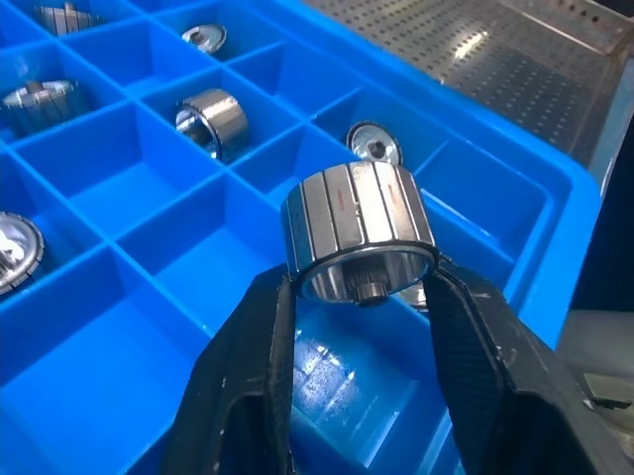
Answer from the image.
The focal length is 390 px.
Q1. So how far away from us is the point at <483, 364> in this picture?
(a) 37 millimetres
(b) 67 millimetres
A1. (b) 67 millimetres

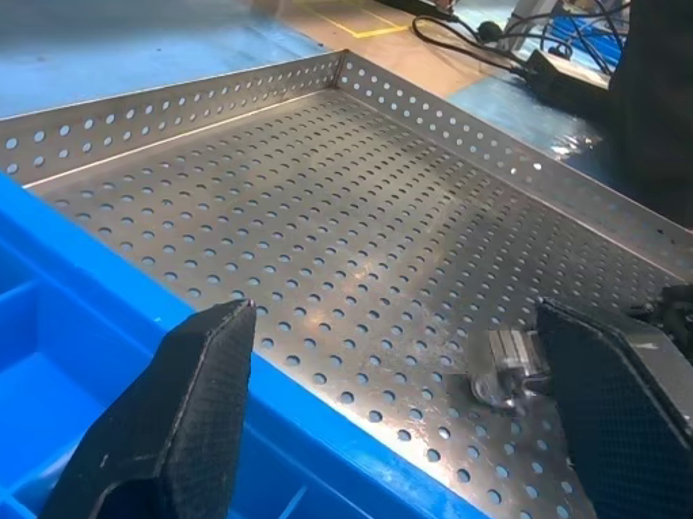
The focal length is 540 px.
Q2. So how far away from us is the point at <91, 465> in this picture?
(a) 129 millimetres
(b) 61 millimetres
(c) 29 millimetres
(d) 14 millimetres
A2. (b) 61 millimetres

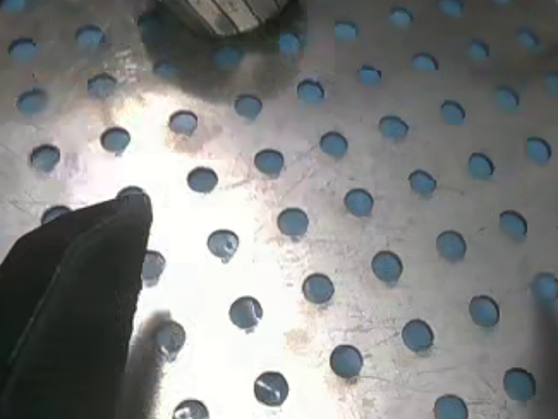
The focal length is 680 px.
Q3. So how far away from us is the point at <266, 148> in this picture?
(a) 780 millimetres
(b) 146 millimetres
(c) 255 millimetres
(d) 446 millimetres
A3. (b) 146 millimetres

